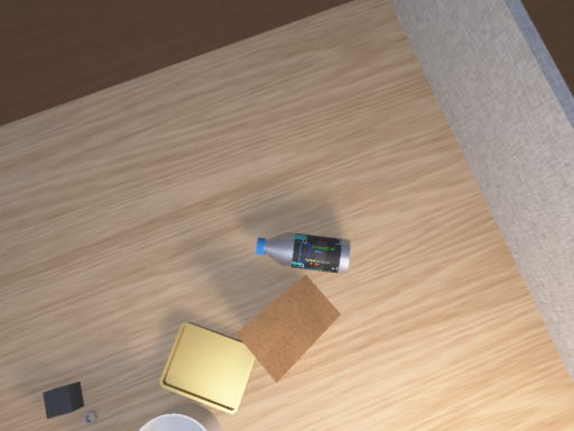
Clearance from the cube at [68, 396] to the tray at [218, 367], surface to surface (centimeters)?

14.4 cm

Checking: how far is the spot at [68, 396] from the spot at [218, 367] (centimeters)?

24.9 cm

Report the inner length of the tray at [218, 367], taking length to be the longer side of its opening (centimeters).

13.3 cm

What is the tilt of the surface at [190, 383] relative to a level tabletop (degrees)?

1 degree

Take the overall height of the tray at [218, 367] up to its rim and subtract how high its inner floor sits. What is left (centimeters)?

1.8 cm

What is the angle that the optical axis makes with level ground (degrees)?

79 degrees

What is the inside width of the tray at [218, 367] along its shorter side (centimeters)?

10.5 cm

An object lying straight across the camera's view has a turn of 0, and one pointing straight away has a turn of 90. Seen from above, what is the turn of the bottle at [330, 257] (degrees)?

7 degrees

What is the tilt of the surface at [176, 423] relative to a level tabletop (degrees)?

0 degrees

